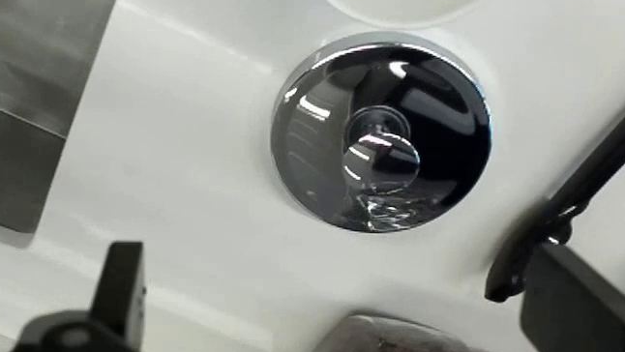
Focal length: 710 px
Question: Report the depth value at point (523, 84). Give it in cm. Tell me briefly.
Answer: 42.8 cm, roughly.

Question: If I drew a straight line from point (356, 83) to point (523, 84), how long would it be (cm)? Tell me briefly.
Answer: That's roughly 9.4 cm.

Question: Point (264, 21) vs point (111, 313): how much deeper into the scene is the first (cm)? Tell me briefly.
Answer: Depth difference is 28.5 cm.

Question: Camera-to-point (356, 83) range (cm)? Tell me briefly.
Answer: I'd estimate 41.8 cm.

Question: Which is farther from the spot the photo was taken from, point (341, 53) or point (340, 228)? Tell me briefly.
Answer: Point (340, 228) is the farther one.

Question: is point (26, 182) further away than 90 cm from cam
Answer: No.

